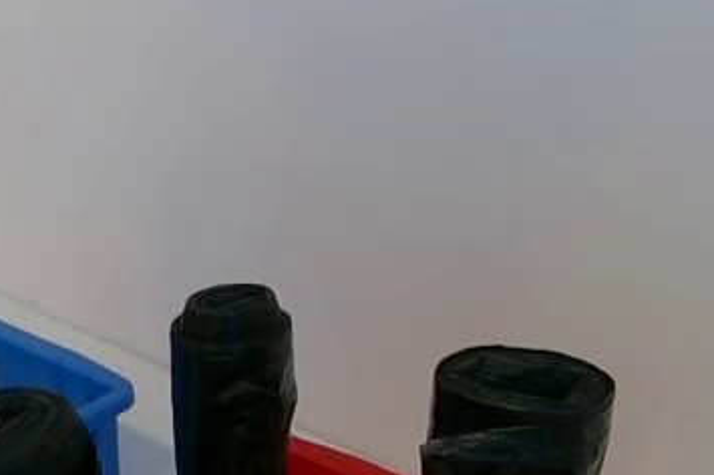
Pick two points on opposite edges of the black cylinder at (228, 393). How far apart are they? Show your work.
Real span: about 4.1 cm
Edge pixels: (171, 397), (294, 389)
Span in pixels = sqrt((294 - 171)^2 + (397 - 389)^2) = 123 px
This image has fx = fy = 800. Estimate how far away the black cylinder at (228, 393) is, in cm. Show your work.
Distance from the camera = focal length * real span / span in pixels = 800 * 4.1 / 123 = 26.7 cm
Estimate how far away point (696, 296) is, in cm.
31.9
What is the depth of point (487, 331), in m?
0.385
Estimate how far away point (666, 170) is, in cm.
31.0
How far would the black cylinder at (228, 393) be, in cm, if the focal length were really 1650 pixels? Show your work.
Distance from the camera = focal length * real span / span in pixels = 1650 * 4.1 / 123 = 55.0 cm
